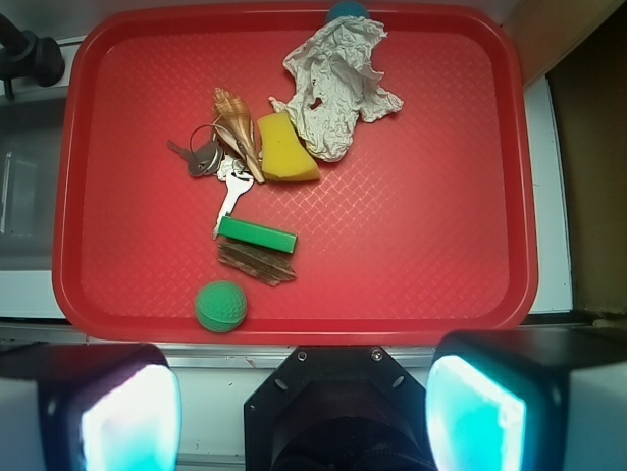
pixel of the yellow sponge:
284,156
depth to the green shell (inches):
no green shell in view
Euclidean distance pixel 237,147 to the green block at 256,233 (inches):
3.3
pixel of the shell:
236,120
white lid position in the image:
no white lid visible
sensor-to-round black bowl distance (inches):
no round black bowl in this image
